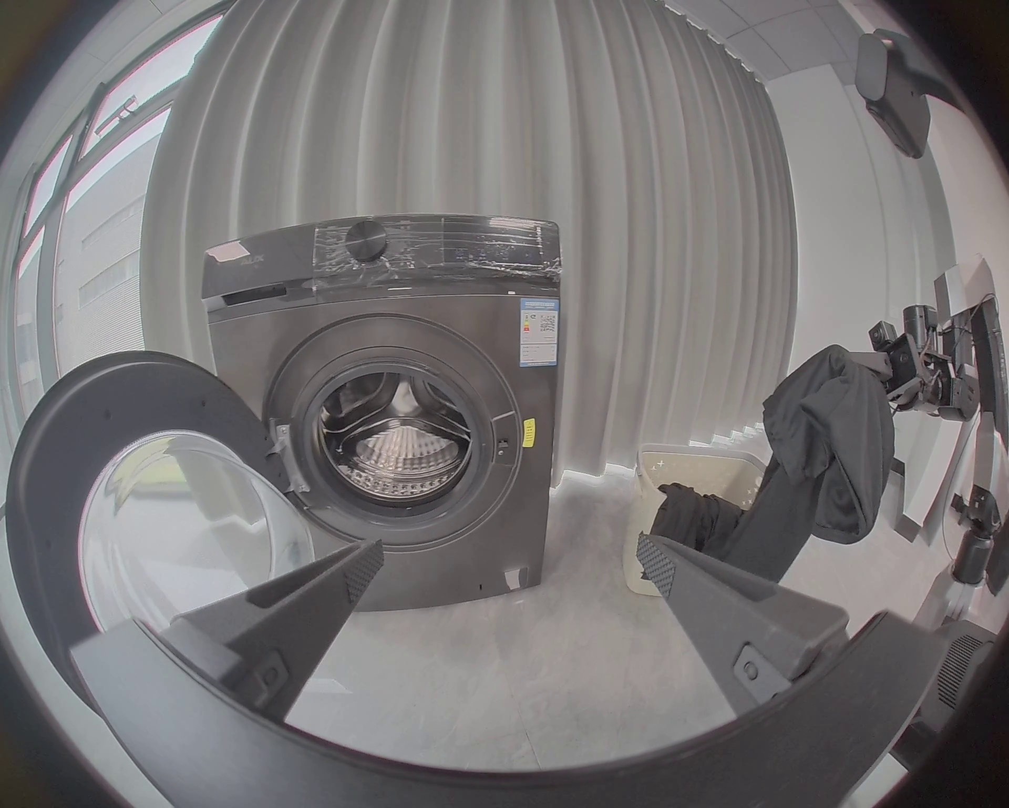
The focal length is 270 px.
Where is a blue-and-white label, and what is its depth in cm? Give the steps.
Position in the image: (541, 312)
Edges: (539, 299), (539, 365)
Apparent size = 365 − 299 = 66 px
Physical size ≈ 10.8 cm
Distance from the camera = focal length × physical size / apparent size = 270 × 10.8 / 66 = 44.2 cm
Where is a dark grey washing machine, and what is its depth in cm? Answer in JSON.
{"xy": [390, 349], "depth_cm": 38.9}
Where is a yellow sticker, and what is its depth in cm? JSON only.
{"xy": [530, 422], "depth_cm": 47.7}
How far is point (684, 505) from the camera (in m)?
0.451
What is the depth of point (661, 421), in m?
1.178
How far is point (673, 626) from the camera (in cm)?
49.2
